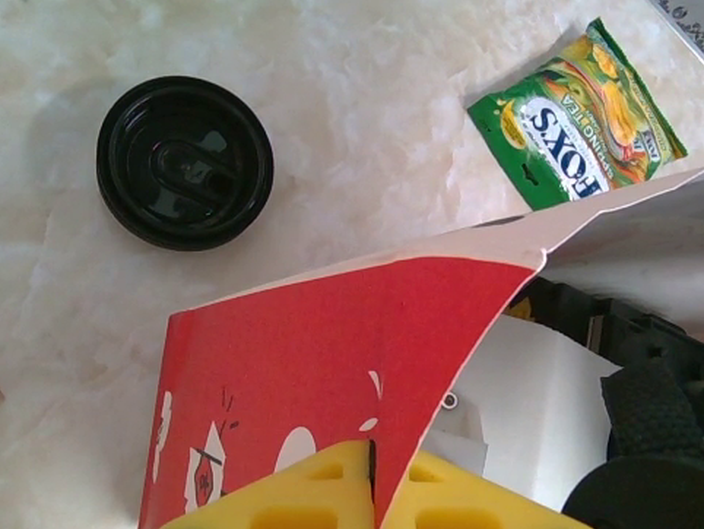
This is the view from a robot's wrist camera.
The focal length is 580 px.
The scene depth at the bag near <310, 348> is 12.0cm.
The scene depth at point <107, 177> is 28.7cm.
The scene depth at point <219, 268> is 33.6cm.
The scene depth at point <107, 519> is 29.1cm.
The scene depth at point <284, 415> is 12.5cm.
The scene depth at point <491, 98> is 41.1cm.
The distance from the camera to point <244, 273> is 34.0cm.
